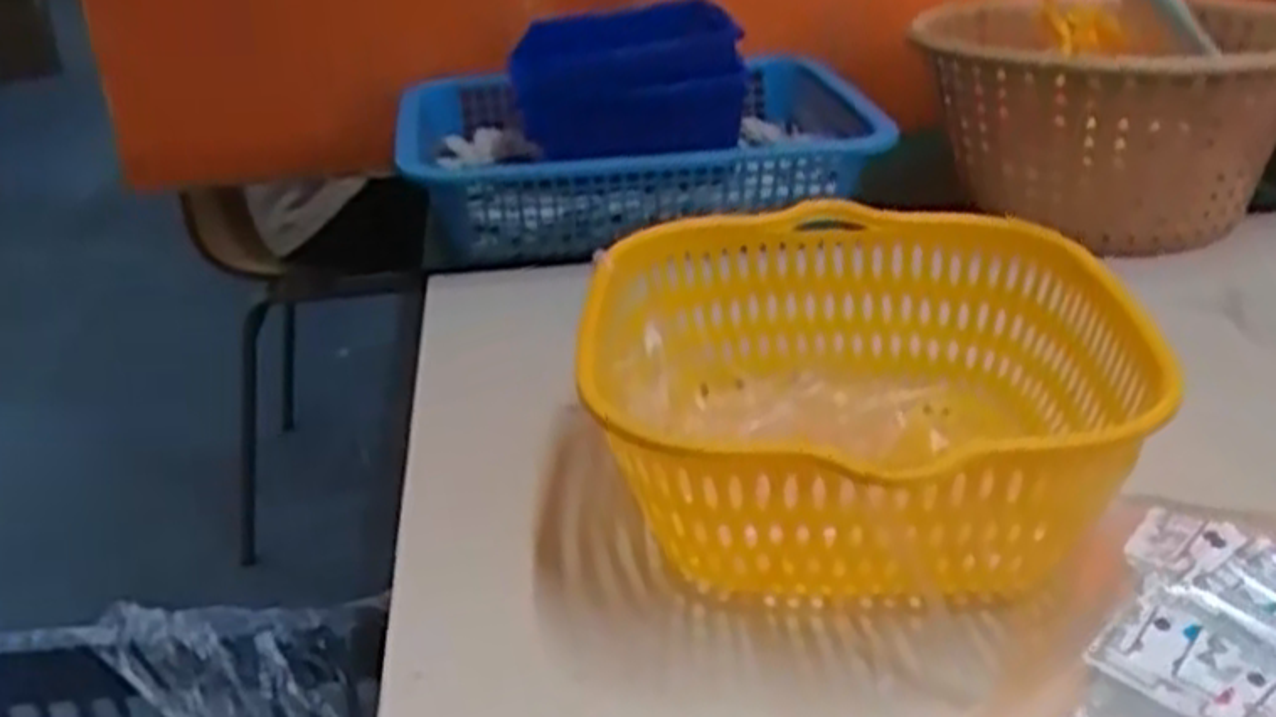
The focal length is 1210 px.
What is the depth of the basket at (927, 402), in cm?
45.6
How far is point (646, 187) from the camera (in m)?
0.769
